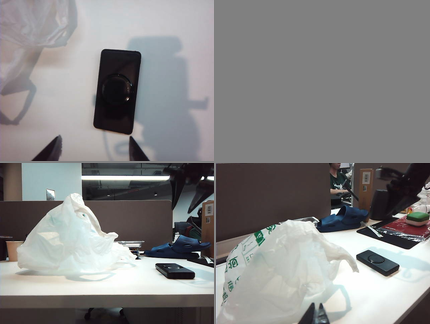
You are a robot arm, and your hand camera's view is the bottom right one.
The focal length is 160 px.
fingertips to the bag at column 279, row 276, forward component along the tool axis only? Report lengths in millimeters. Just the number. 184
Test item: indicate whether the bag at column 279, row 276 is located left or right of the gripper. left
